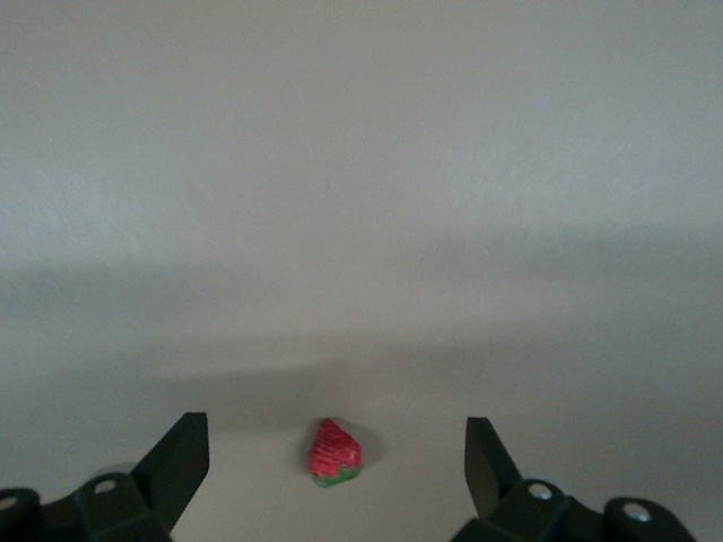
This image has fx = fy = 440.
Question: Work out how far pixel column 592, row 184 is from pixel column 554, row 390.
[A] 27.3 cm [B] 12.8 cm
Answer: [B]

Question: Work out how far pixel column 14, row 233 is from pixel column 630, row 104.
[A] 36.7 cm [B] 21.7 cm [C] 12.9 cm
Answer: [A]

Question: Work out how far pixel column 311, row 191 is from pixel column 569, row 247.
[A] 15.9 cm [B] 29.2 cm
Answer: [A]

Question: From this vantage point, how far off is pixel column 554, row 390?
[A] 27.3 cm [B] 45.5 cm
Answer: [A]

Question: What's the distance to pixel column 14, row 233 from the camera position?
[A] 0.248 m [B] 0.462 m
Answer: [A]

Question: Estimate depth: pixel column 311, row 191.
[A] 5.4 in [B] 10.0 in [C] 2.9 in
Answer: [B]

